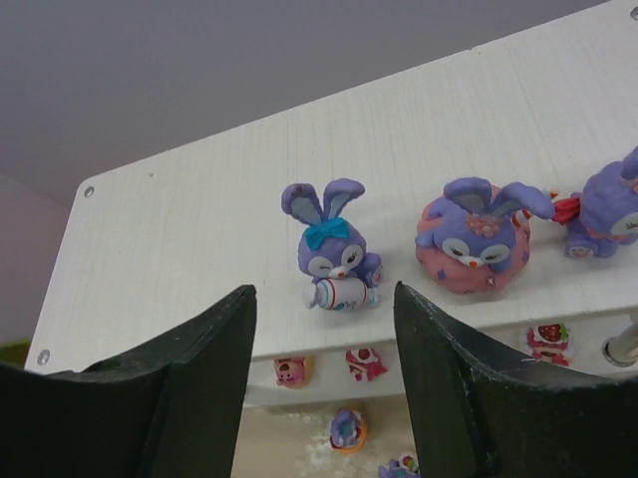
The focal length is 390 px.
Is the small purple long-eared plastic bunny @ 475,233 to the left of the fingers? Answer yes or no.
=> No
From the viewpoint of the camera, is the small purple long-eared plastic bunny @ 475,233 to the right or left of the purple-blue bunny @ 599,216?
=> Left
